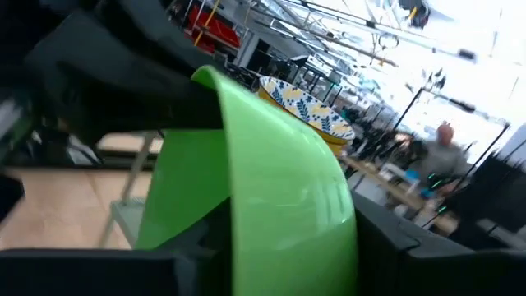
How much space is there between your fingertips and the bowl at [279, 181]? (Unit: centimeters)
About 3.9 cm
